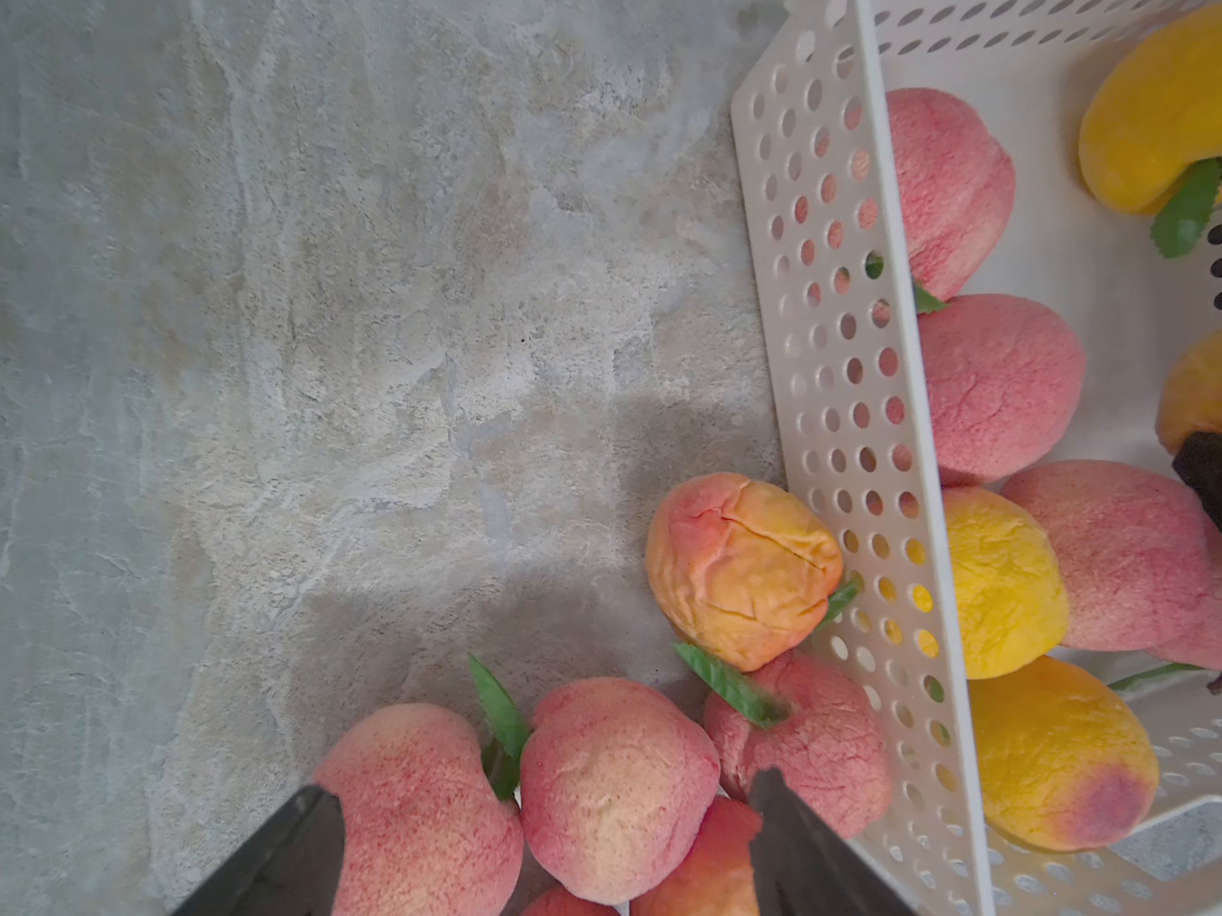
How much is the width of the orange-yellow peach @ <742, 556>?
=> 67 millimetres.
